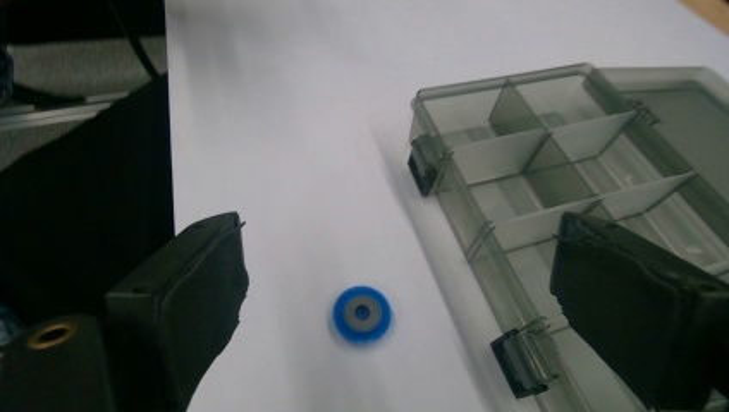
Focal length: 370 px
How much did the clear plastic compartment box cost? Can't tell from the photo.
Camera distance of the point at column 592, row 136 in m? I'd say 0.234 m.
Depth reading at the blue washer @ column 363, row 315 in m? Looks like 0.186 m.
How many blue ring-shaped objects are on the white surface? Just one.
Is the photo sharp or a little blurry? The photo is a little blurry, with soft edges throughout.
